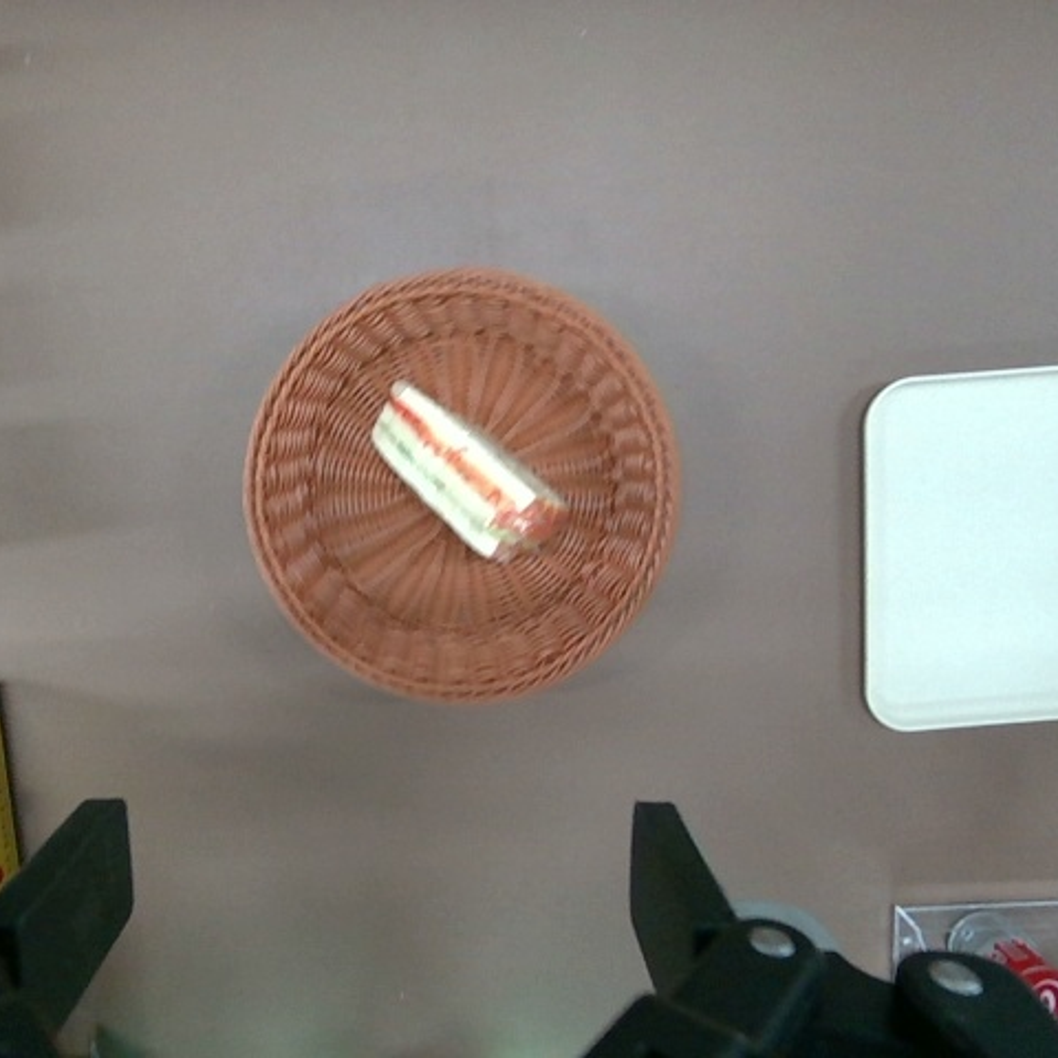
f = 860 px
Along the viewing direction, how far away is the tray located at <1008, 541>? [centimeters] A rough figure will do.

Its depth is about 63 cm.

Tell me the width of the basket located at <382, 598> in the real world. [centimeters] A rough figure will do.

About 29 cm across.

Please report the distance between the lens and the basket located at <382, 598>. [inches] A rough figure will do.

It's about 25 in away.

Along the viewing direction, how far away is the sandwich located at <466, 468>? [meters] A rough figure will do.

The camera is 0.52 m from the sandwich located at <466, 468>.

